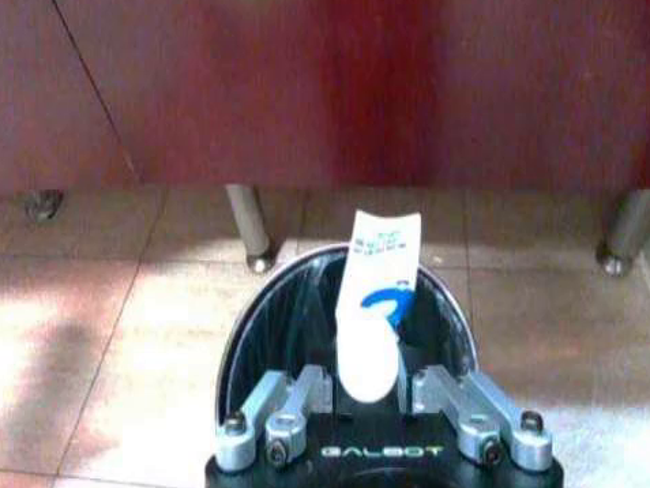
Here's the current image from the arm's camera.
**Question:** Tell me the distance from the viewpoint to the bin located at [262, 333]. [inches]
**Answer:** 17.6 inches.

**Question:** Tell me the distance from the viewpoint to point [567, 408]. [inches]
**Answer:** 23.8 inches.

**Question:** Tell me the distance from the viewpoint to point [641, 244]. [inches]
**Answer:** 25.2 inches.

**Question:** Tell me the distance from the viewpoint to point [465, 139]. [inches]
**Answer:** 20.8 inches.

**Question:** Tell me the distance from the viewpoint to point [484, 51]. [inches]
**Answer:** 17.9 inches.

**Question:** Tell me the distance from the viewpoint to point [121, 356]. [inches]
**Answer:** 29.7 inches.

